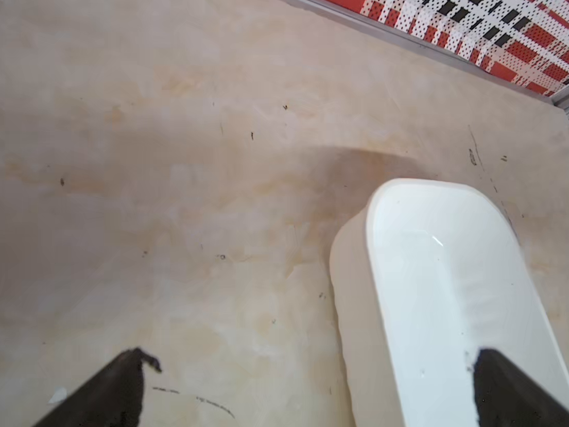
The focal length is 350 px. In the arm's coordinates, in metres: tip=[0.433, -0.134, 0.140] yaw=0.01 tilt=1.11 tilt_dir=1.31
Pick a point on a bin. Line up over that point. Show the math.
Bin: at (438, 294)
Where the gripper would land: (193, 390)
Error right in the image ≈ 0.201 m
Error up in the image ≈ 0.071 m
Image right, in the arm's axes = (cos(yaw), sin(yaw)) = (cos(0.01), sin(0.01)) = (1.000, 0.010)
Image up, in the arm's axes = (-sin(yaw), cos(yaw)) = (-0.010, 1.000)
Move = error right × image right + error up × image up = 0.201 × (1.000, 0.010) + 0.071 × (-0.010, 1.000) = (0.200, 0.073) m
New position = tip + move = (0.433, -0.134) + (0.200, 0.073) = (0.633, -0.061) m
Distance to move = √(0.200² + 0.073²) = 0.213 m
Lined up before moving (within 0.02 m)? 0.213 ≥ 0.02, so no
